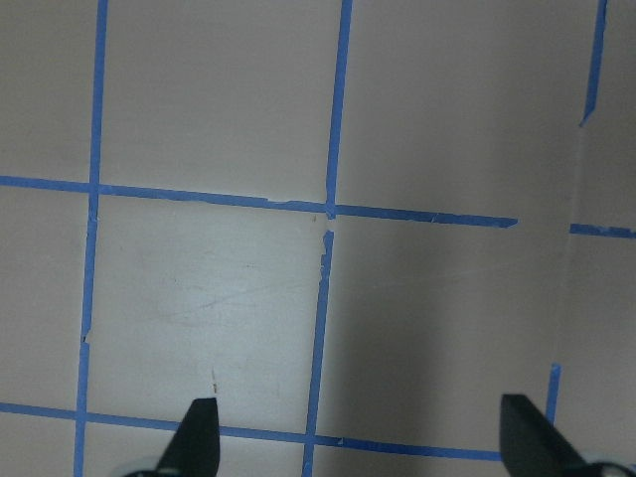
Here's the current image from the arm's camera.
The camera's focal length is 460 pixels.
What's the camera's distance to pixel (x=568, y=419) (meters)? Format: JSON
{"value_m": 0.47}

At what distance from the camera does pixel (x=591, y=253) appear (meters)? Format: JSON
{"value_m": 0.45}

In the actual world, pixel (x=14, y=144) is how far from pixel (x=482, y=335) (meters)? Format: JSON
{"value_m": 0.51}

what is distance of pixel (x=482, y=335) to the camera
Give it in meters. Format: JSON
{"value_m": 0.46}

